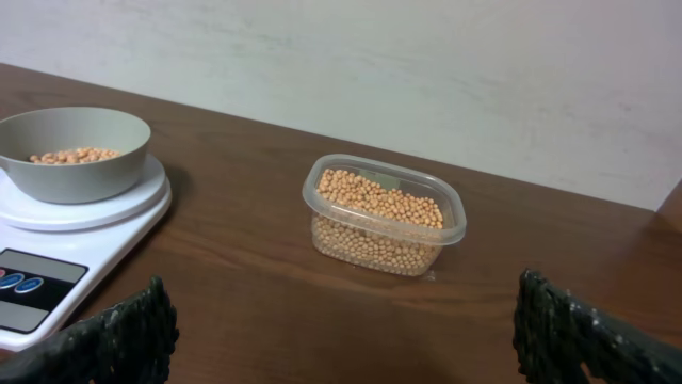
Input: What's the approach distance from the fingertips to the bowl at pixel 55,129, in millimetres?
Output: About 257 millimetres
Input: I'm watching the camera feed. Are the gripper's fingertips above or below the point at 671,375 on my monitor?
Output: Above
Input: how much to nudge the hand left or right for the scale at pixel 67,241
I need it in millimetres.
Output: 223 millimetres left
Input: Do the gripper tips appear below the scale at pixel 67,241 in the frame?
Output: Yes
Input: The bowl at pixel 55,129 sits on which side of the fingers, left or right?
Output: Left
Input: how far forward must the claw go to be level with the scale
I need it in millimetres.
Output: About 165 millimetres
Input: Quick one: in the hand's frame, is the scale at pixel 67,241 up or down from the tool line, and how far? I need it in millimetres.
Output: 84 millimetres down
